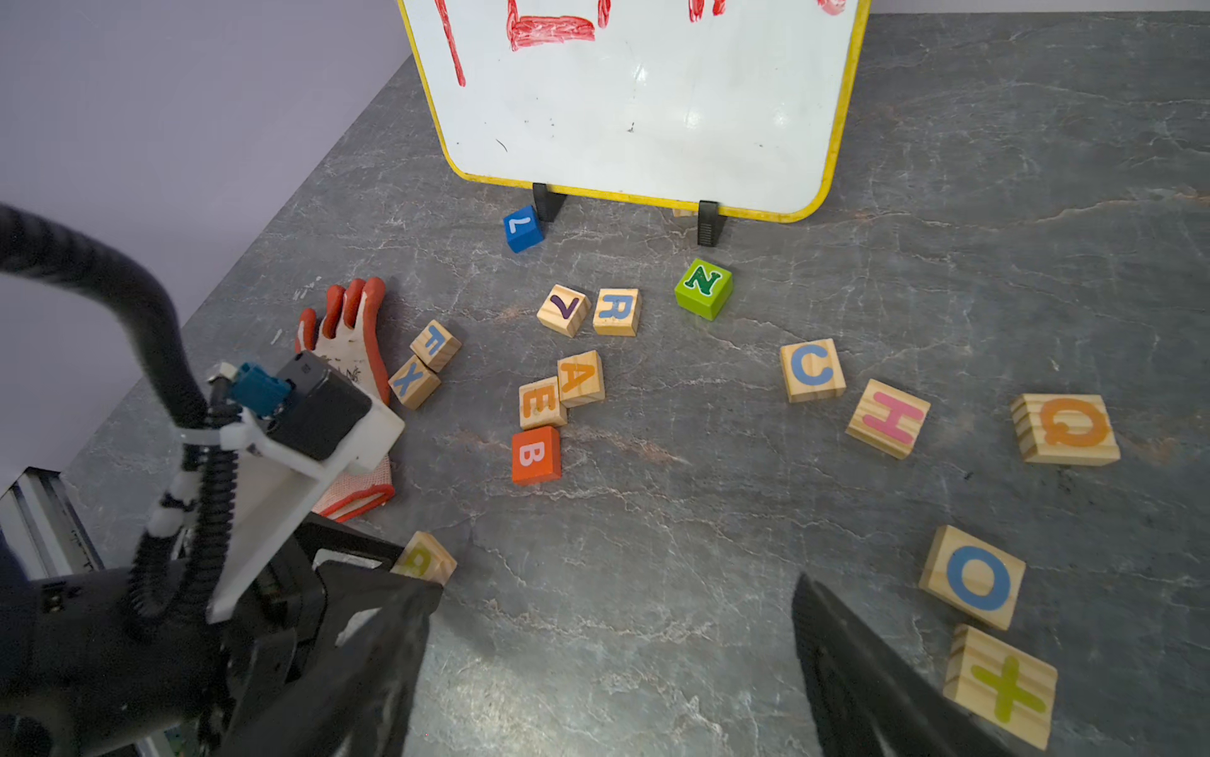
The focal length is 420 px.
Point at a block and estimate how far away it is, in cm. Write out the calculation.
Position in the image: (1065, 432)
Endpoints: (1064, 464), (1066, 395)
Span in the image = sqrt((1066 - 1064)^2 + (464 - 395)^2) = 69 px
Physical span ≈ 3.1 cm
Distance = focal length * physical span / span in the image = 420 * 3.1 / 69 = 18.9 cm
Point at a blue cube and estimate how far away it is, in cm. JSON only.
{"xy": [523, 232], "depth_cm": 36.3}
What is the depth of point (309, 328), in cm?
38.7
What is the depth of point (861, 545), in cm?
21.8
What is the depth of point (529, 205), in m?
0.397
